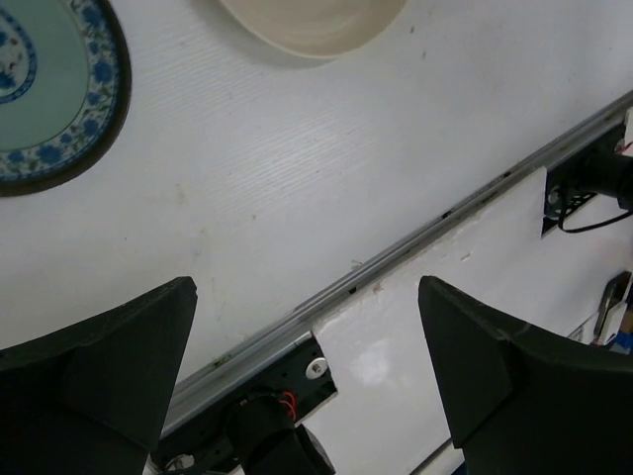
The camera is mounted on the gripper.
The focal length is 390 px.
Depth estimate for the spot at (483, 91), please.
42.3 centimetres
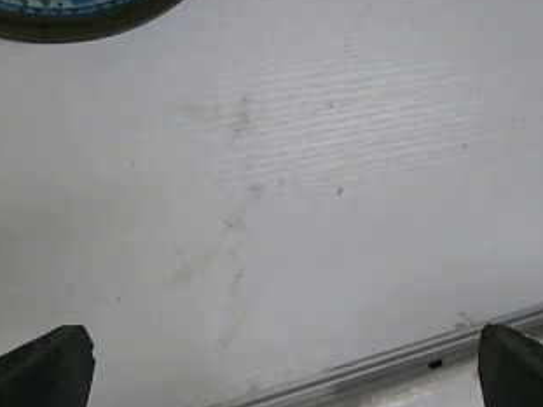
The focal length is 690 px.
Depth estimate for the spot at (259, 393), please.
38.1 centimetres
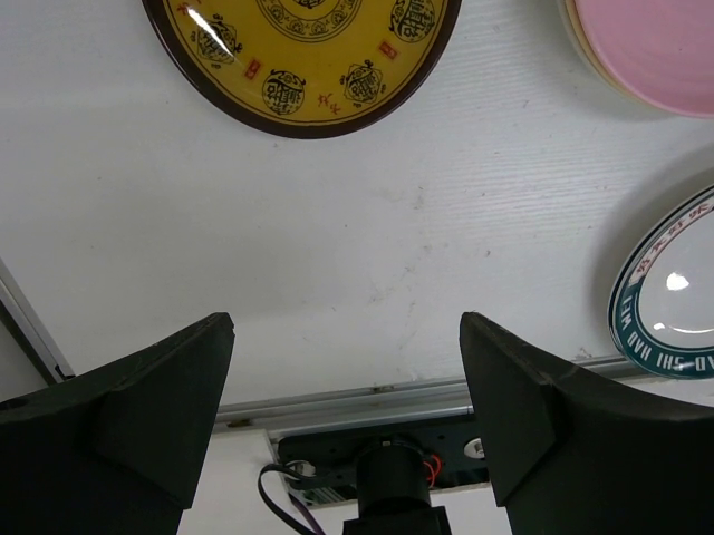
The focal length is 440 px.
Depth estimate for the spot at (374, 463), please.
37.2 centimetres
